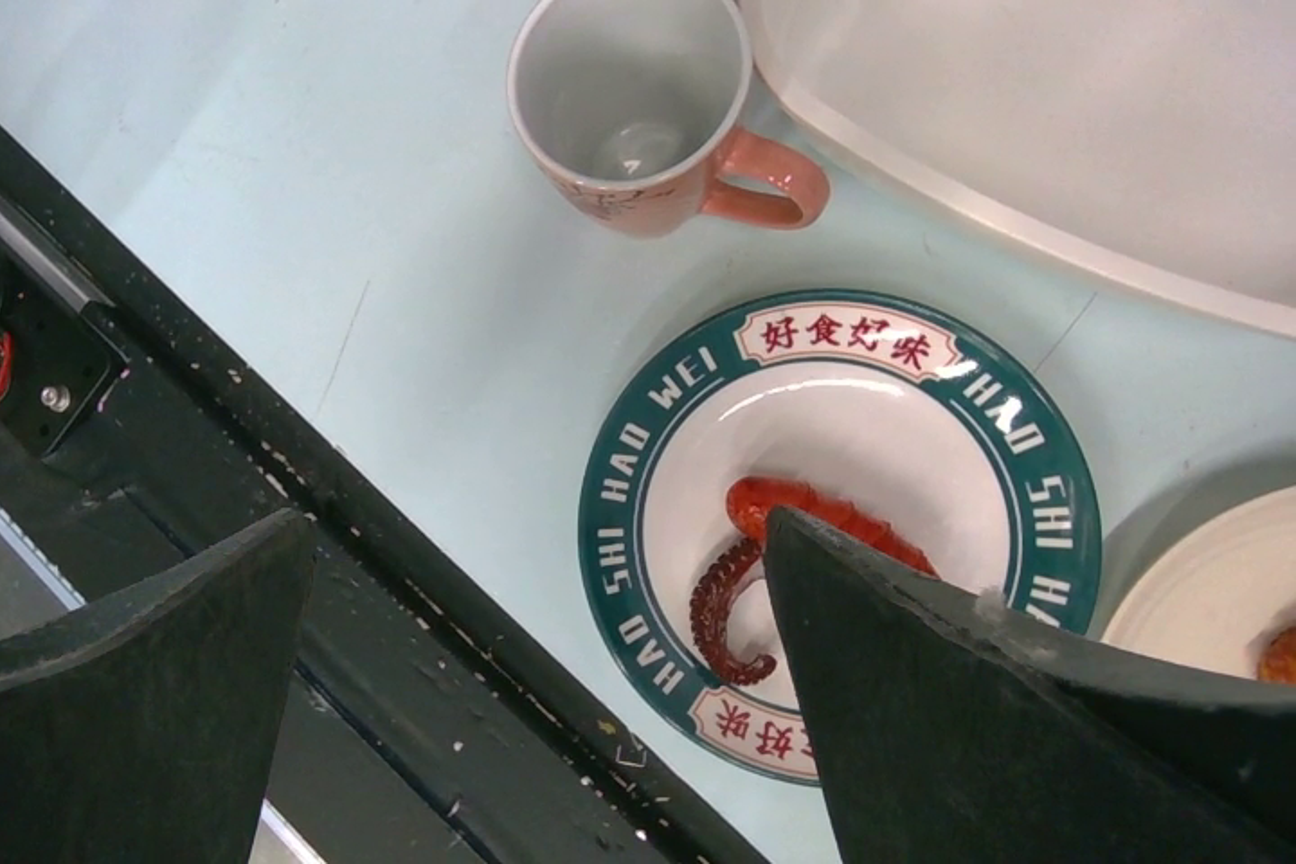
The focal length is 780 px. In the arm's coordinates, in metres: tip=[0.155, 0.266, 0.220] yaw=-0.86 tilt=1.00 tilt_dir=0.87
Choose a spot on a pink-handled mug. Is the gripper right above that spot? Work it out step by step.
Pink-handled mug: at (630, 67)
Going straight down, the gripper lands at: (642, 516)
Offset right in the image ≈ 0.004 m
Offset up in the image ≈ 0.178 m
Image right, in the arm's axes = (cos(yaw), sin(yaw)) = (cos(-0.86), sin(-0.86)) = (0.652, -0.758)
Image up, in the arm's axes = (-sin(yaw), cos(yaw)) = (0.758, 0.652)
Move = offset right · image right + offset up · image up = 0.004 · (0.652, -0.758) + 0.178 · (0.758, 0.652) = (0.138, 0.113) m
Target = tip + move = (0.155, 0.266) + (0.138, 0.113) = (0.293, 0.379) m
Distance to move = √(0.138² + 0.113²) = 0.178 m
Lined up (within 0.02 m)? 0.178 ≥ 0.02, so no
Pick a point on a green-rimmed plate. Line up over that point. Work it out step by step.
Green-rimmed plate: at (832, 387)
Going straight down, the gripper lands at: (642, 516)
Offset right in the image ≈ 0.081 m
Offset up in the image ≈ 0.054 m
Image right, in the arm's axes = (cos(yaw), sin(yaw)) = (cos(-0.86), sin(-0.86)) = (0.652, -0.758)
Image up, in the arm's axes = (-sin(yaw), cos(yaw)) = (0.758, 0.652)
Move = offset right · image right + offset up · image up = 0.081 · (0.652, -0.758) + 0.054 · (0.758, 0.652) = (0.094, -0.026) m
Target = tip + move = (0.155, 0.266) + (0.094, -0.026) = (0.249, 0.240) m
Distance to move = √(0.094² + (-0.026)²) = 0.098 m
Already lined up (within 0.02 m)? 0.098 ≥ 0.02, so no
